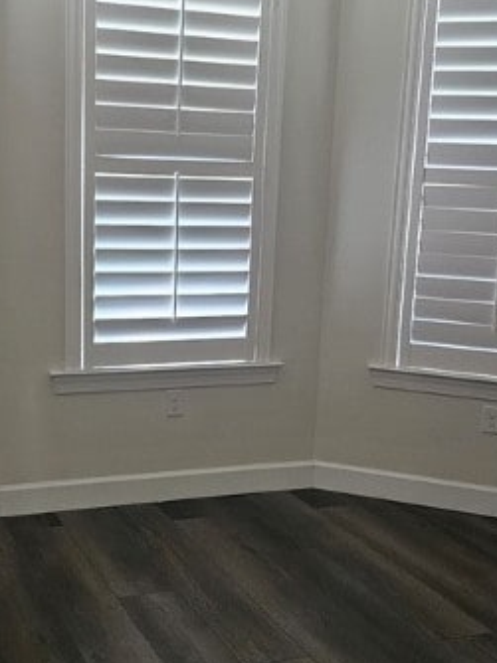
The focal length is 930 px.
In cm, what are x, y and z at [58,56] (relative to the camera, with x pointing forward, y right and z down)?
(368, -75, -109)

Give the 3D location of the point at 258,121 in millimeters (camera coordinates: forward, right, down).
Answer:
(4054, 39, -905)

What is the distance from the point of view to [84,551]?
360cm

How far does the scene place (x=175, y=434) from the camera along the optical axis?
4192 mm

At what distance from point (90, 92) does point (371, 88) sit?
1.24 m

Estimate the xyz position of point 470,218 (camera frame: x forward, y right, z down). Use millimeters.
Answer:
(4060, 948, -482)

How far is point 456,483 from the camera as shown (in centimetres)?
426

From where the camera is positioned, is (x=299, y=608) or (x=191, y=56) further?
(x=191, y=56)

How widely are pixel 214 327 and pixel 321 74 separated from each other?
3.97 feet

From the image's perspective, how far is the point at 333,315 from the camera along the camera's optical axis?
4.33 m

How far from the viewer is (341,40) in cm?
415

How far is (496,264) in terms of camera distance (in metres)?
4.05

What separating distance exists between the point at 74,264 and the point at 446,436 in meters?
1.83

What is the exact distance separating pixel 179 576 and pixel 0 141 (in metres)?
1.83

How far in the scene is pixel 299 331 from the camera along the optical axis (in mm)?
4326

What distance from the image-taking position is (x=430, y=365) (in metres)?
4.22

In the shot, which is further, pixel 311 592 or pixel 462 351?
pixel 462 351

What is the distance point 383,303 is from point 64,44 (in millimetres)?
1770

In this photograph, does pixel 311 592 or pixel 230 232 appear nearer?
pixel 311 592

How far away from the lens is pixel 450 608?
130 inches

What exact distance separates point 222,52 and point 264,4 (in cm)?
28
